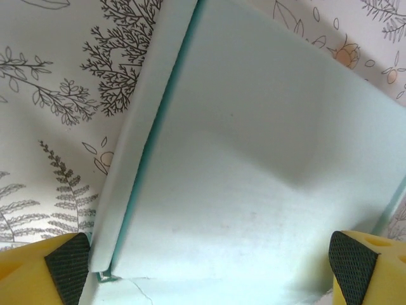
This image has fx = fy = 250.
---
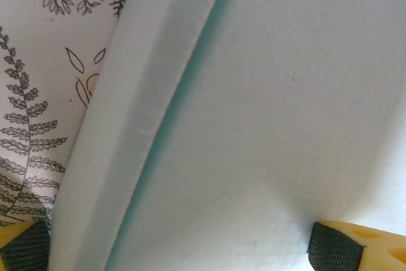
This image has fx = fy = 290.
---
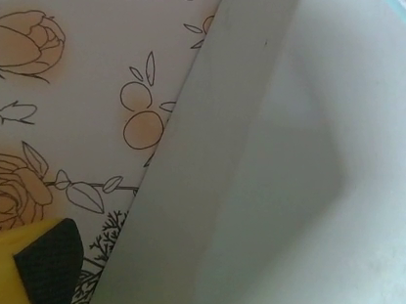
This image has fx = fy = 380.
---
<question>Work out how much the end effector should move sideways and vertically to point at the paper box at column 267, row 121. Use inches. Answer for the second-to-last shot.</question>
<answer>1.1 right and 1.3 up</answer>
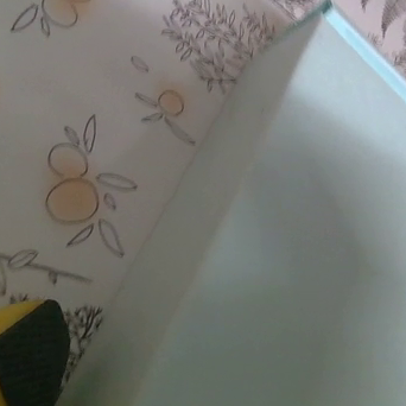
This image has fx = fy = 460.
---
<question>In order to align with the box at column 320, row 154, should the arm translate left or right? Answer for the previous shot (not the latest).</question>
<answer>right</answer>
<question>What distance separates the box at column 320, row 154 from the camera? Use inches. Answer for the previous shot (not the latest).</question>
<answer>3.9</answer>
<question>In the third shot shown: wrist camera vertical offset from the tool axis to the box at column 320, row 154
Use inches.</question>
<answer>0.6 up</answer>
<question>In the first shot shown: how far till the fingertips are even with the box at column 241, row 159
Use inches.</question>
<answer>0.6</answer>
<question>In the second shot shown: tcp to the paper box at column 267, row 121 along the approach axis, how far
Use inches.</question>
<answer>0.6</answer>
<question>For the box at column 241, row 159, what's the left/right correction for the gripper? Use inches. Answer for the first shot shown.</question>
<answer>0.5 right</answer>
